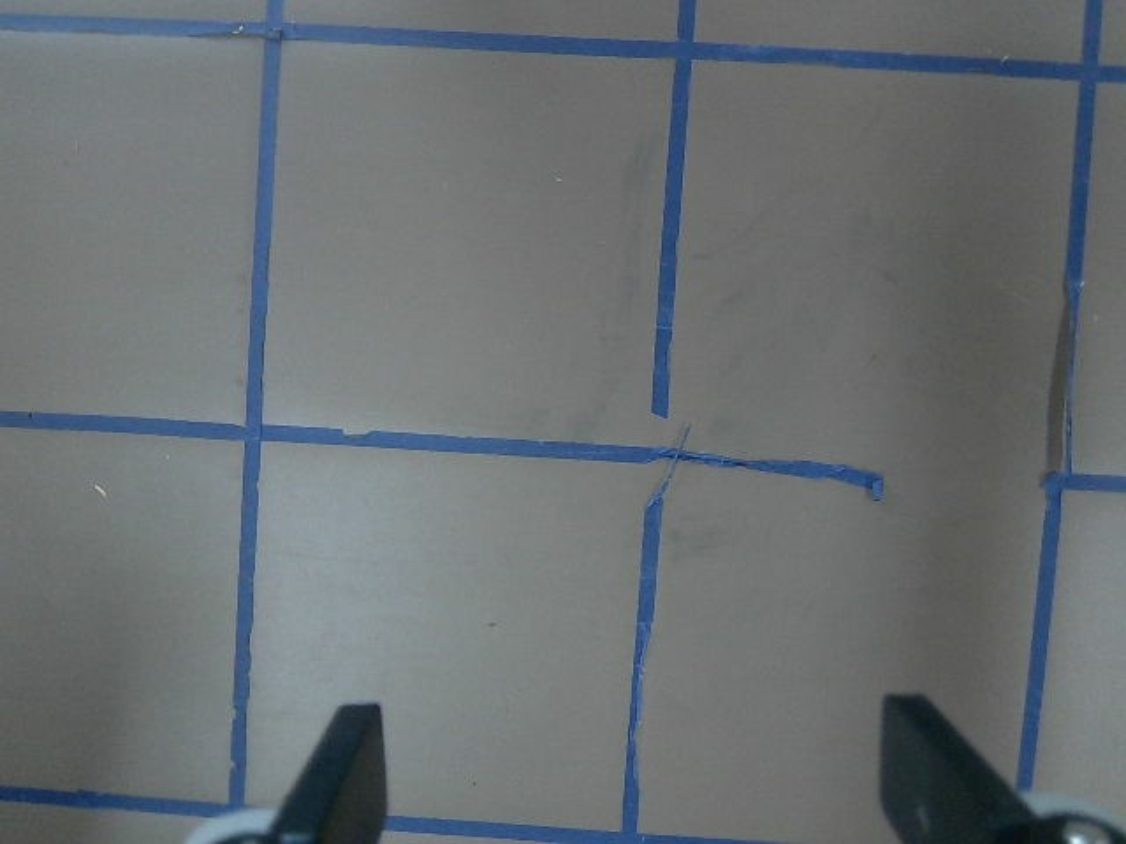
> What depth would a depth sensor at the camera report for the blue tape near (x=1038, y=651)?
Around 19.2 in.
